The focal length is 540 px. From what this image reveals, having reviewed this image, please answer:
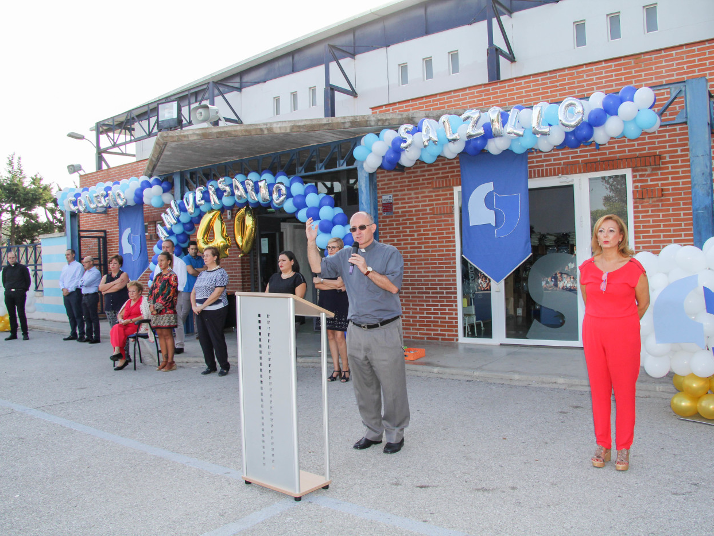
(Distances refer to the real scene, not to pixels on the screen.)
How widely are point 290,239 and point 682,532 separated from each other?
10846mm

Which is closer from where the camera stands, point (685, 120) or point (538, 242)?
point (685, 120)

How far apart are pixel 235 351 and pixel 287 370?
6.07 meters

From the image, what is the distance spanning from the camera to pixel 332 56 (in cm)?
1594

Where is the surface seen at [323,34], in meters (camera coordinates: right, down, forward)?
(-1.08, -7.53, 17.40)

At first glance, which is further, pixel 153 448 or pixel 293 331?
pixel 153 448

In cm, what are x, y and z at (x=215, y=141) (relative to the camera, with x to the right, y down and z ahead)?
(-227, -203, 868)

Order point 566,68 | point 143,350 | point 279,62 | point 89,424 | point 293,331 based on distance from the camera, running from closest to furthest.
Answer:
point 293,331, point 89,424, point 566,68, point 143,350, point 279,62

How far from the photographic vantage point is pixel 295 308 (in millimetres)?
3368

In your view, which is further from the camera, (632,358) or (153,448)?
(153,448)

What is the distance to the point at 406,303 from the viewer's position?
9546 millimetres

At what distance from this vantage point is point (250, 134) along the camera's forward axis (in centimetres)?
812

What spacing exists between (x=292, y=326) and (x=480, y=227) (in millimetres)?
4948

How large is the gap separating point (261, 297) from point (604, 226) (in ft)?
7.89

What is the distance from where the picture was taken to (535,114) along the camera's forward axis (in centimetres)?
621

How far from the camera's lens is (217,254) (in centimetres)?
765

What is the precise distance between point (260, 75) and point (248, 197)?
480 inches

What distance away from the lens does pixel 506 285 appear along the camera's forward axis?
8777mm

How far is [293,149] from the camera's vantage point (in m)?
9.31

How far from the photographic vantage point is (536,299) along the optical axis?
851 cm

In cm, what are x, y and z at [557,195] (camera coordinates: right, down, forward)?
(309, -112, 822)

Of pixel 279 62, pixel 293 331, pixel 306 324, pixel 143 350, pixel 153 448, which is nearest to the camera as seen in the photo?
pixel 293 331

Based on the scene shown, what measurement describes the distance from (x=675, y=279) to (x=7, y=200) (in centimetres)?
4228
